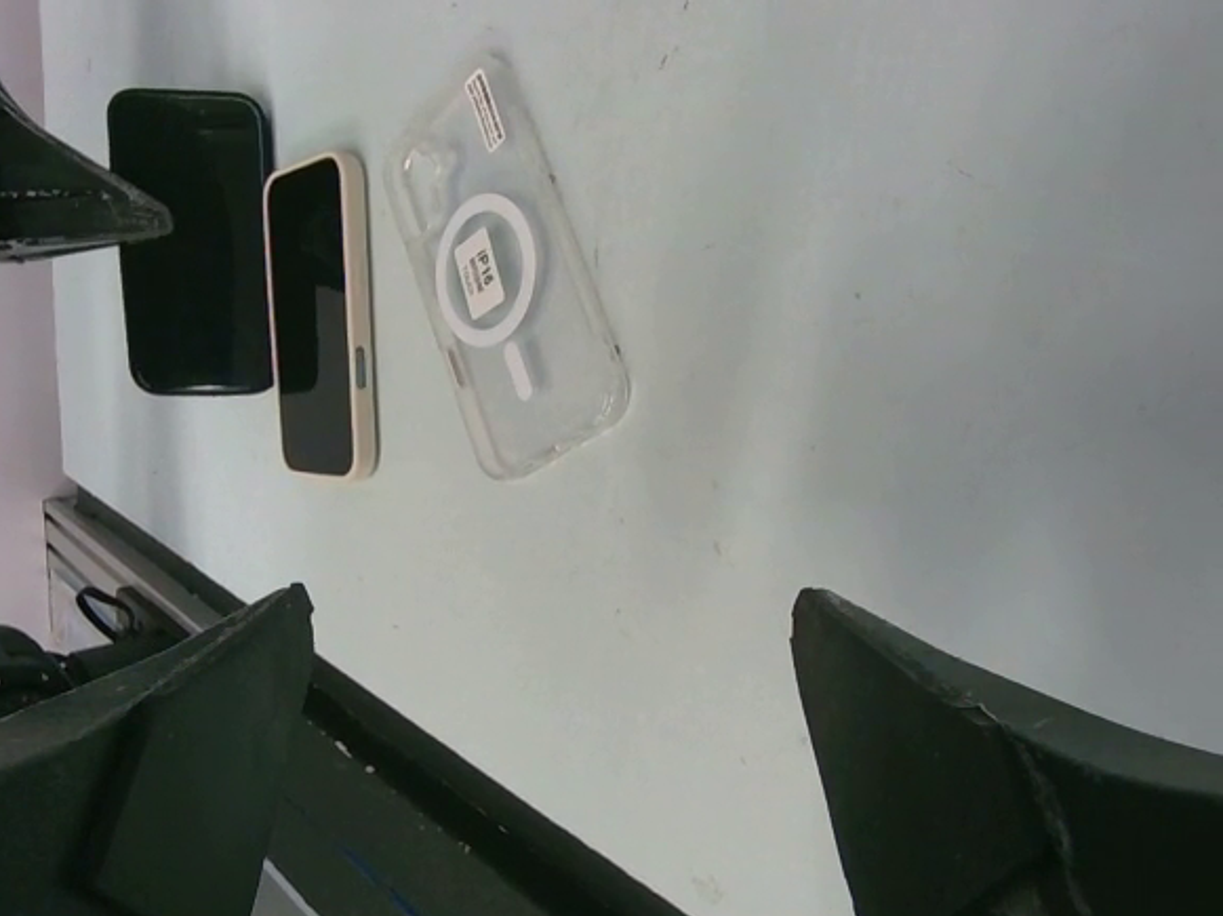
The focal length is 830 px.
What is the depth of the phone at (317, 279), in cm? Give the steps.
Actual size: about 14.6 cm
Endpoints: (312, 161), (327, 475)
Size in the image = sqrt((327 - 312)^2 + (475 - 161)^2) = 314 px
Depth = focal length * actual size / size in the image = 830 * 14.6 / 314 = 38.6 cm
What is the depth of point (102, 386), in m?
0.640
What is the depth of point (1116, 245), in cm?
18.1
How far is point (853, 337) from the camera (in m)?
0.225
